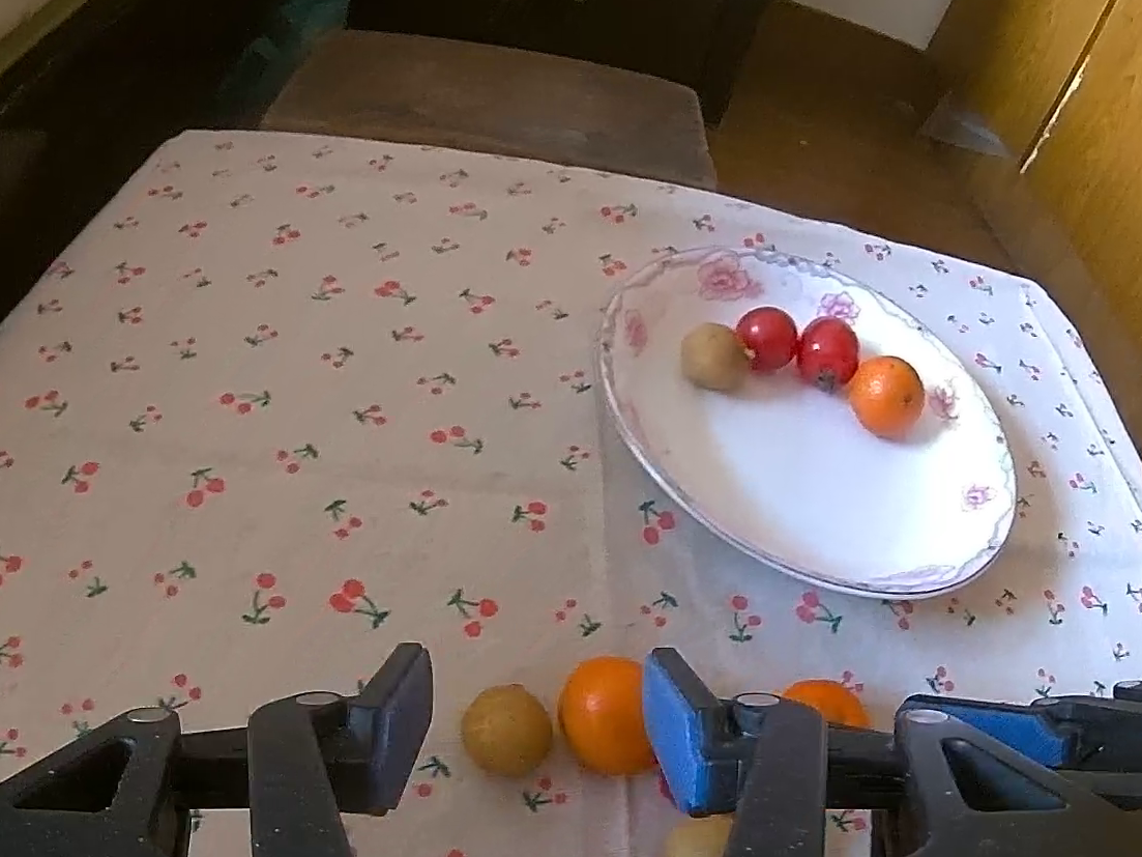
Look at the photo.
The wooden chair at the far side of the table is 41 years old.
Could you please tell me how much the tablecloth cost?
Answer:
Sorry, I can't tell.
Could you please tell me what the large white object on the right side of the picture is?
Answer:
It is an oval white dish with a pink floral pattern.
The brown fruit at x=507, y=730: how wide, in m?
Answer:
0.027
Find the depth of the brown fruit at x=507, y=730. [m]
Answer:
0.206
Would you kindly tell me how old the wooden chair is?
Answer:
41 years old.
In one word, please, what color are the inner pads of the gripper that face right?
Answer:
Blue.
